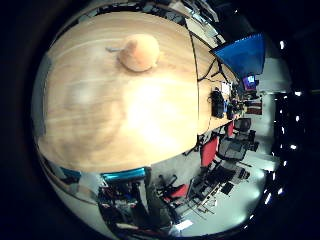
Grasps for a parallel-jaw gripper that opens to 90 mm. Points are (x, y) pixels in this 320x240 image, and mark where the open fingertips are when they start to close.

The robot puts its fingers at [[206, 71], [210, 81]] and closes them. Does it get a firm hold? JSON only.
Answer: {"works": true}

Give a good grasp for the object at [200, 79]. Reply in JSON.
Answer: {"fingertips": [[206, 71], [211, 81]]}

